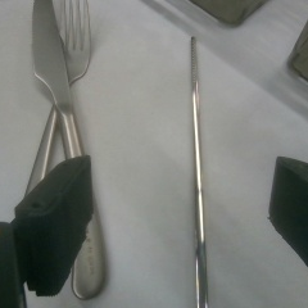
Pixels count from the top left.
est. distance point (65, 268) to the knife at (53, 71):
15 cm.
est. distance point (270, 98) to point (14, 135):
17 cm.
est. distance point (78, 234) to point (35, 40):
16 cm.
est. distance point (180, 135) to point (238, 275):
8 cm.
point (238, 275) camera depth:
14 cm.
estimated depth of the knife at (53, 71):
19 cm.
